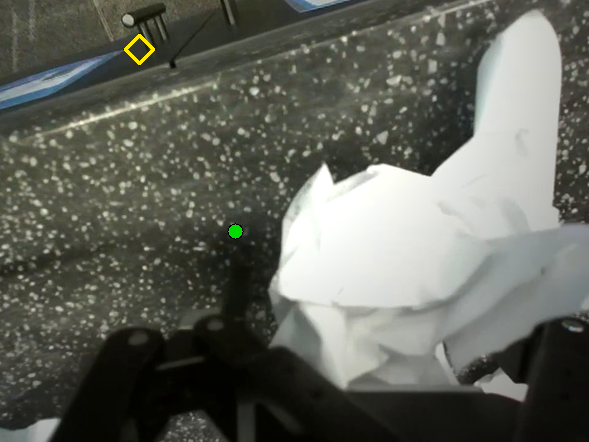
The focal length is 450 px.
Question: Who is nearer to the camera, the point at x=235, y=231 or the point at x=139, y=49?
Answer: the point at x=235, y=231

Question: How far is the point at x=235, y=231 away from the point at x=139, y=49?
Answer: 0.336 meters

